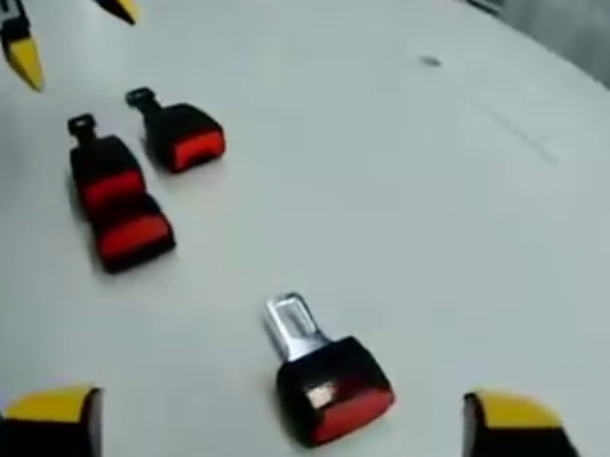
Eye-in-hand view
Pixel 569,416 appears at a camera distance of 8.2 inches.
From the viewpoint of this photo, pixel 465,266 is 11.3 inches away.
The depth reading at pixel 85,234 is 10.0 inches.
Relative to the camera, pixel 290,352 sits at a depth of 8.6 inches.
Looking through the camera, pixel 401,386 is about 8.5 inches away.
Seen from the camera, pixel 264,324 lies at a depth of 9.1 inches.
